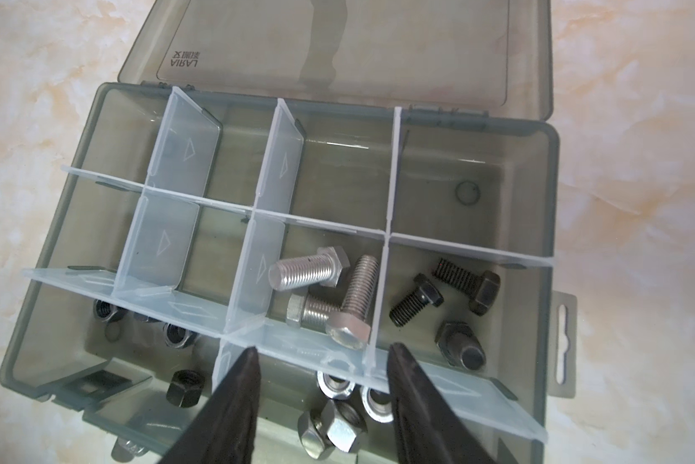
Query: L/R offset to the open organizer case at [57, 239] from the tips? Measure in centimeters. Format: JSON Count left as positive.
Result: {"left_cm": 18.4}
Query: L/R offset to the smoky lid at [367, 25] from the tips? Measure in centimeters. Format: JSON Count left as positive.
Result: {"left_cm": -3.1}
Query: The open organizer case at [57, 239]: still ahead of the fingertips after they advance 4.1 cm in the direction they face? Format: JSON
Result: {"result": true}
Query: Homework: given the wrist camera view, must the robot's hand move up or down to point directly at the smoky lid at [367, 25]? Format: JSON
Result: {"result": "up"}
Query: The smoky lid at [367, 25] is how far from the camera? Measure in centimeters. Format: JSON
Result: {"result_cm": 22.5}
